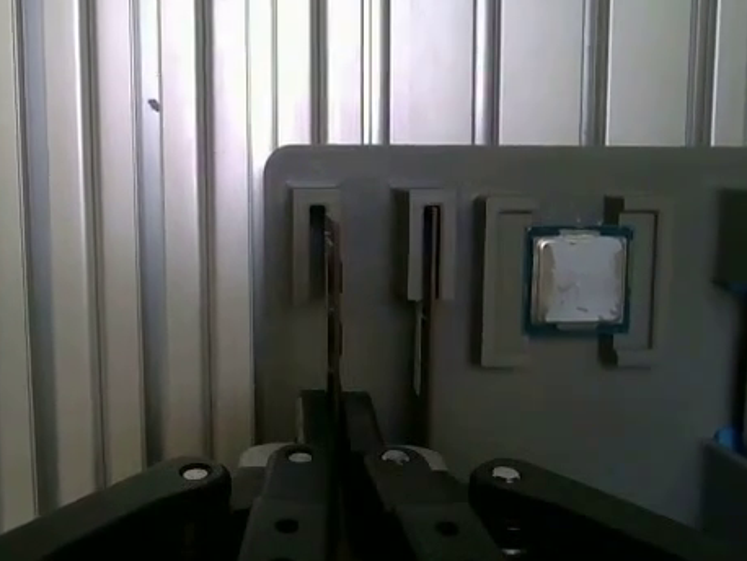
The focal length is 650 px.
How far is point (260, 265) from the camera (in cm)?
22.8
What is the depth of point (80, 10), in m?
0.219
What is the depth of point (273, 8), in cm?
22.1
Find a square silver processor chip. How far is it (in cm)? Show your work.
Pixel: (576, 281)
Endpoints: (576, 327), (579, 232)
Span in pixels = √((579 - 576)² + (327 - 232)²) = 95 px
Physical span ≈ 3.2 cm
Distance from the camera = focal length · physical span / span in pixels = 650 · 3.2 / 95 = 21.9 cm
